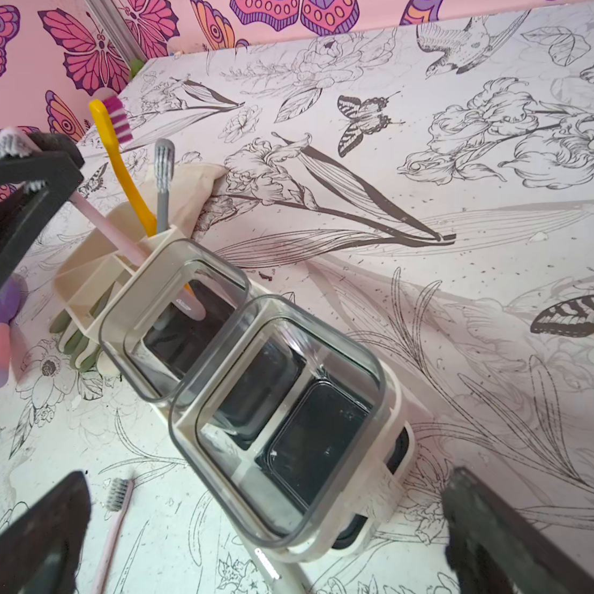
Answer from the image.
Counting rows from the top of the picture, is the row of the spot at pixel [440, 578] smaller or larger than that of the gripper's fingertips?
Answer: larger
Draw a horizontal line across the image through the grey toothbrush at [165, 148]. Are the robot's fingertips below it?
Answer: yes
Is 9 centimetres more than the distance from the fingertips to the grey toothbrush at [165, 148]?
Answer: no
